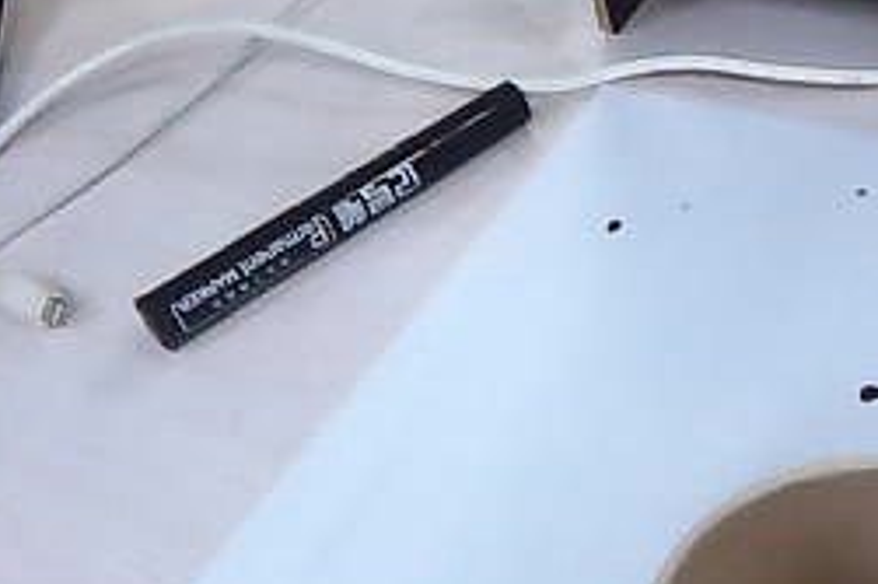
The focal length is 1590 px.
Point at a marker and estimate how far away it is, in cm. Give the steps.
Pixel: (337, 211)
Edges: (151, 327), (526, 102)
Apparent size = sqrt((526 - 151)^2 + (327 - 102)^2) = 437 px
Physical size ≈ 13.8 cm
Depth = focal length * physical size / apparent size = 1590 * 13.8 / 437 = 50.2 cm
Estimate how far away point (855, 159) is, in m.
0.483
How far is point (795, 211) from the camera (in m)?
0.471
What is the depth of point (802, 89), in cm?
51.2
